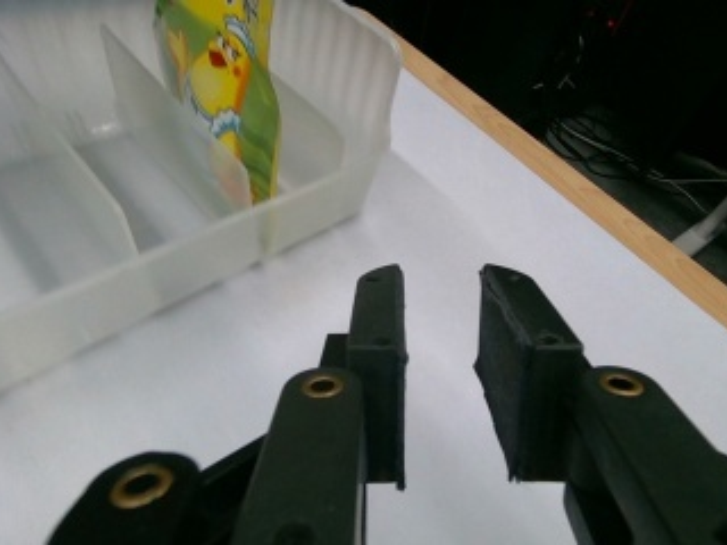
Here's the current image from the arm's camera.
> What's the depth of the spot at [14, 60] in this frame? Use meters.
0.24 meters
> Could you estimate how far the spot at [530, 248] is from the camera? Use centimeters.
30 centimeters
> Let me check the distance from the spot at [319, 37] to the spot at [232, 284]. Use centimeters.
14 centimeters
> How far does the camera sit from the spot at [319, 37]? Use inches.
11 inches
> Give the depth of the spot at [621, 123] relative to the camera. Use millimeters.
1643 millimeters
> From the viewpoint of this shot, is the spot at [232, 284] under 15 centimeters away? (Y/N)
N
